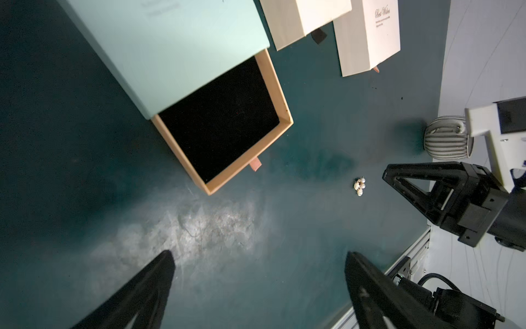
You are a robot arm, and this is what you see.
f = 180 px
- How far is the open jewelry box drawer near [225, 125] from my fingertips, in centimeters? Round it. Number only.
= 9
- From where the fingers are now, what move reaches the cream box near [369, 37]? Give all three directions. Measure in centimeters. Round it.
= right 12 / up 11 / forward 17
